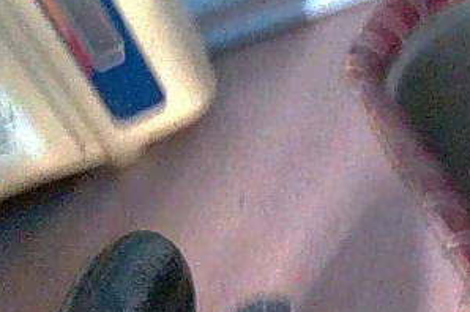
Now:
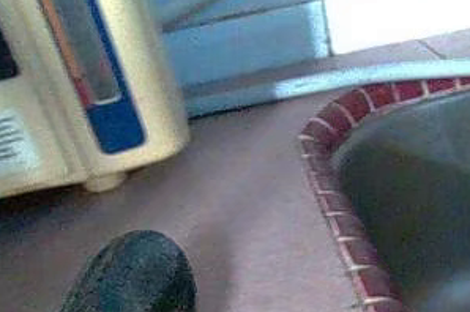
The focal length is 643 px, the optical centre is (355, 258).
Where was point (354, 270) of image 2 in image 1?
[453, 247]
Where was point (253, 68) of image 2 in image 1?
out of view
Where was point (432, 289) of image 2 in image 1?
out of view
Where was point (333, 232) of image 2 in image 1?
[414, 193]
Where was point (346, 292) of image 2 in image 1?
[449, 276]
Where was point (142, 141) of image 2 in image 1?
[161, 100]
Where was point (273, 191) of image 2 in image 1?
[328, 141]
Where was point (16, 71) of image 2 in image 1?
out of view
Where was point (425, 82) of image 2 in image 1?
out of view
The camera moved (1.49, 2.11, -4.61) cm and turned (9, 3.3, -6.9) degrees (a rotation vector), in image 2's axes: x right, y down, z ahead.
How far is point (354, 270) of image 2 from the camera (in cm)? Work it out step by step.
In image 1: (453, 247)
Lens distortion: small
Corrected for the turn = (453, 247) rotated by (-9, -3.3, 6.9) degrees = (411, 358)
Shift in y = 358 − 270 = 88 px
Pixels from centre = 358 − 258 = 100 px
Depth = (focal length × move down − pixels from centre × move ahead) ÷ shift = (643 × 2.11 − 100 × (-4.61)) ÷ 88 = (1356.73 − (-461)) ÷ 88 = 1817.73 ÷ 88 = 20.7 cm
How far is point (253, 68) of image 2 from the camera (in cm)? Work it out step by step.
In image 1: out of view, so can't triangulate
Depth by eye ≈ 40.8 cm
